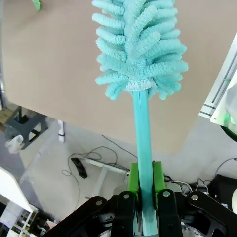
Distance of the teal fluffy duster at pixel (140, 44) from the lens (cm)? 10.0
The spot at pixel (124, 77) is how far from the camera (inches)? 4.4
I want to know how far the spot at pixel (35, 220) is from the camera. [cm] 410.7
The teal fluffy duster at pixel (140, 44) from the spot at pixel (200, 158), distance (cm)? 169.0
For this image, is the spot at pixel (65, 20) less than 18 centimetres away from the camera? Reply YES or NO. NO
